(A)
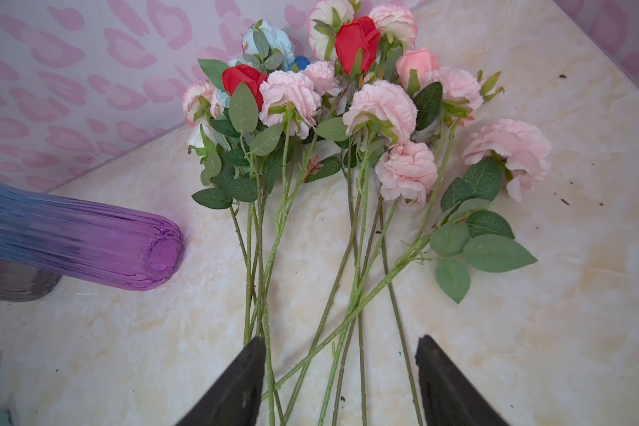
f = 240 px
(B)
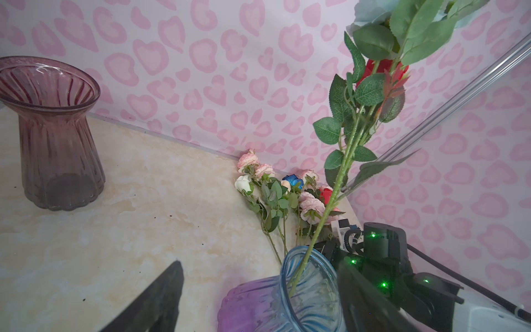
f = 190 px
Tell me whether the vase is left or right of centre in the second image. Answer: left
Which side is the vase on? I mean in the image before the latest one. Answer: left
